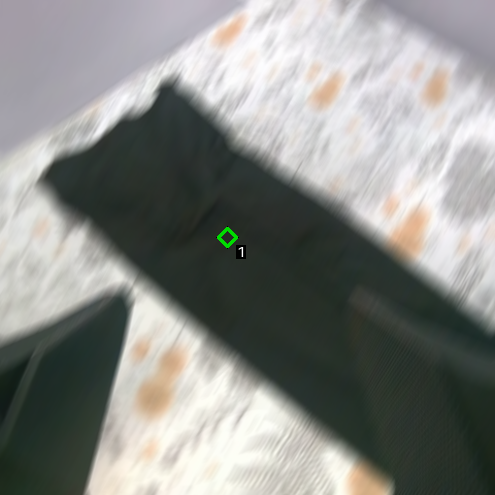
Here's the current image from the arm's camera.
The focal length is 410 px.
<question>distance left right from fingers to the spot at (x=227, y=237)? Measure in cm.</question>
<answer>left: 1.4</answer>
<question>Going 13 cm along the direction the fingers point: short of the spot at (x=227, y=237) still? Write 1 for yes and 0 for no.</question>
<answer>1</answer>
